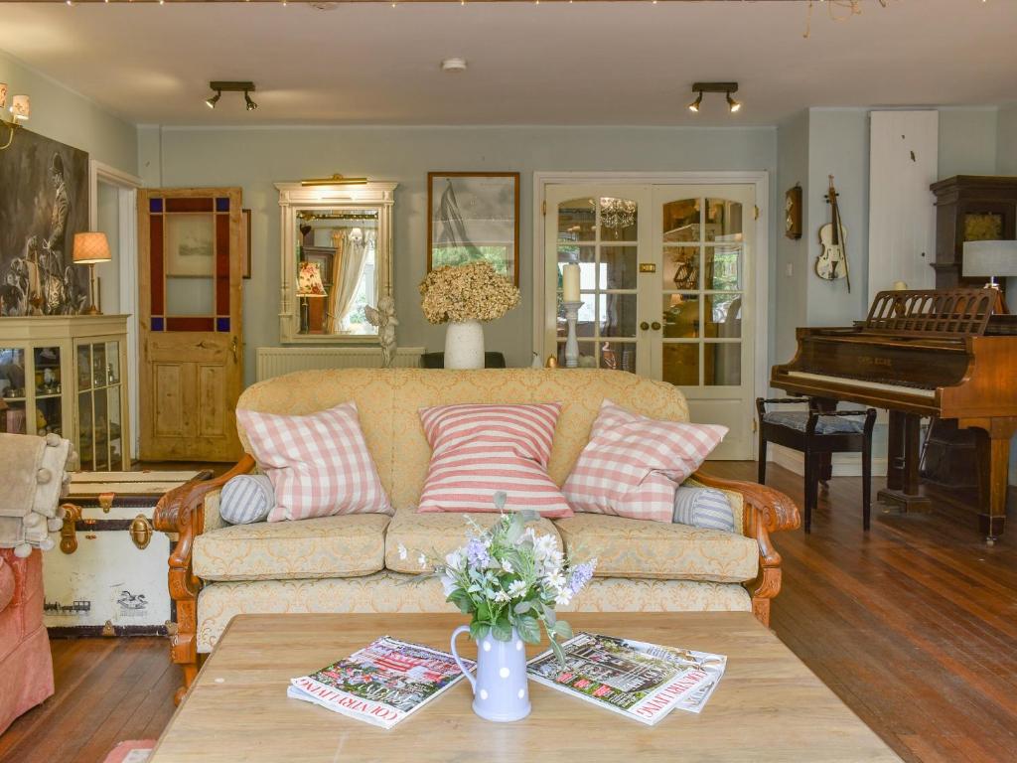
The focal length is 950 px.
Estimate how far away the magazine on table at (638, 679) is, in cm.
178.8
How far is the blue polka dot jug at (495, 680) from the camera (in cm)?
162.5
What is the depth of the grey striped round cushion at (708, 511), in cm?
286.3
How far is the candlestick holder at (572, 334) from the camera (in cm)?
410.5
